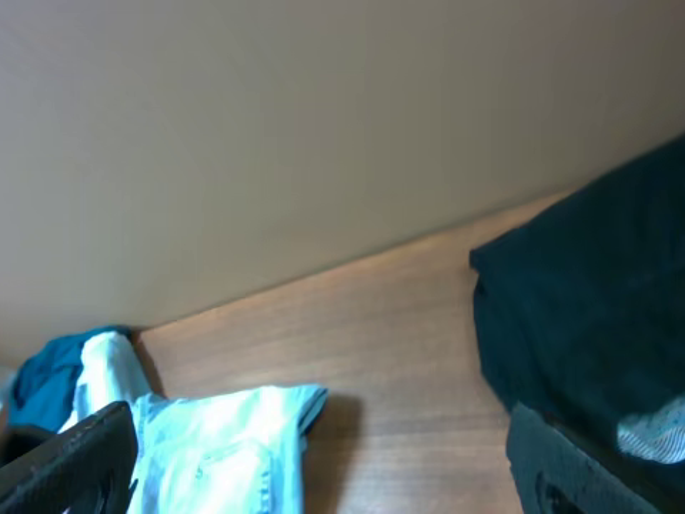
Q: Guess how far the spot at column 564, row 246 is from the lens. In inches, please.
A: approx. 14.9 in
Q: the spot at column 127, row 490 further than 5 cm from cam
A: yes
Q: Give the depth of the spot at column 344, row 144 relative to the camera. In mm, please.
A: approx. 449 mm
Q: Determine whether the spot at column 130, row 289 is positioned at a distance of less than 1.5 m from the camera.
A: yes
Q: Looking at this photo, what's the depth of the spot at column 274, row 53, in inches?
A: approx. 14.8 in
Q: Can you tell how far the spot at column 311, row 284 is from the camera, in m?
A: approx. 0.618 m
